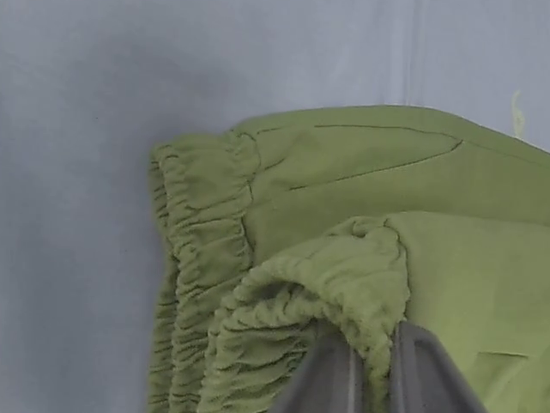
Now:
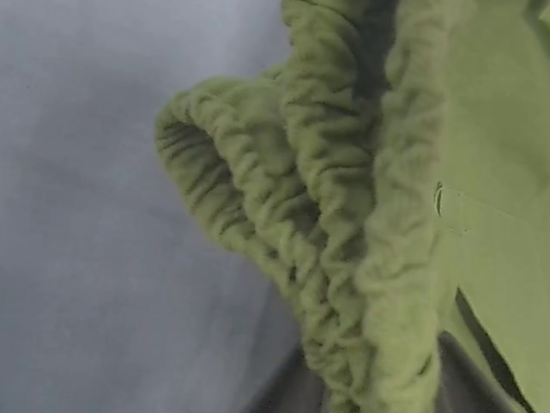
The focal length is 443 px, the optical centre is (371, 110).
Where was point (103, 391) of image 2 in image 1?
[141, 334]
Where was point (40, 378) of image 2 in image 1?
[99, 323]
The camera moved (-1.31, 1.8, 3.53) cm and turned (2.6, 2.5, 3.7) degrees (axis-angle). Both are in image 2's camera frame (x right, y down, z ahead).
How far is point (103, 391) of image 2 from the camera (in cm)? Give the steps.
Same point in image 1: (141, 334)
Lens distortion: too large to triangulate
Estimated depth ~ 7.8 cm
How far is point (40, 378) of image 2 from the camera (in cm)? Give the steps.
Same point in image 1: (99, 323)
Lens distortion: too large to triangulate
Estimated depth ~ 6.9 cm
